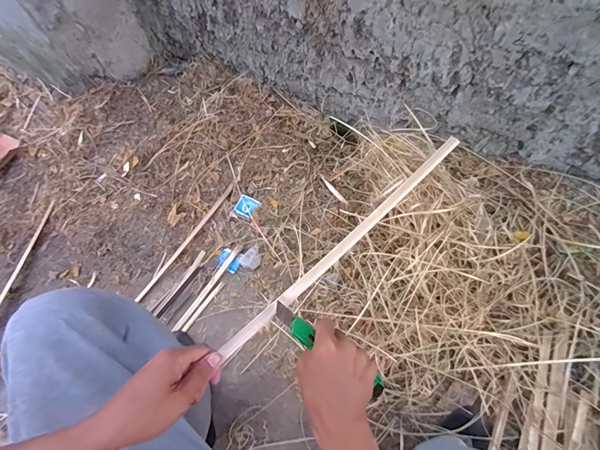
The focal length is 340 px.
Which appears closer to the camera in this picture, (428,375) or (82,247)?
(428,375)

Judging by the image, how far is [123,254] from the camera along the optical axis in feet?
3.27

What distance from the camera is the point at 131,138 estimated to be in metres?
1.13

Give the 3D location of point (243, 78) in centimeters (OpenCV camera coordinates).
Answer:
(-19.3, -50.5, 117.0)

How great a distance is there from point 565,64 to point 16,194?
1.55 metres

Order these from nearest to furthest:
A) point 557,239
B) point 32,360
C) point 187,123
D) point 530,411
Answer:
point 32,360
point 530,411
point 557,239
point 187,123

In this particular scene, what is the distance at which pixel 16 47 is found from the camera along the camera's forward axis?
1240mm

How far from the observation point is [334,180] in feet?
3.31

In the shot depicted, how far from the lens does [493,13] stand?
2.323 feet

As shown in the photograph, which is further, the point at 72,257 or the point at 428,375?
the point at 72,257

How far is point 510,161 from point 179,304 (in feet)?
3.29

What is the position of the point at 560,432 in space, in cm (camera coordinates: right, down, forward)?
(53.8, 42.7, 67.8)

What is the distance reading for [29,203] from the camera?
1093 millimetres

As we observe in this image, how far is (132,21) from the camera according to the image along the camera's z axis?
114.9 centimetres

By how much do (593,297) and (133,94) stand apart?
146.2 cm

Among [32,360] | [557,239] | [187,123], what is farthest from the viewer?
[187,123]

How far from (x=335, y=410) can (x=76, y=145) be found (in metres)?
1.20

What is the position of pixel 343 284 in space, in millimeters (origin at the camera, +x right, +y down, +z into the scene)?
(116, 155, 883)

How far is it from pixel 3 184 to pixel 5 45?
0.53 metres

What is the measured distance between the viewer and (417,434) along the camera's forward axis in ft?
2.33

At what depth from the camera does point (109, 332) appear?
0.44 metres

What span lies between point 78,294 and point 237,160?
70.1cm

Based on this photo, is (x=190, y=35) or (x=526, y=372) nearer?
(x=526, y=372)
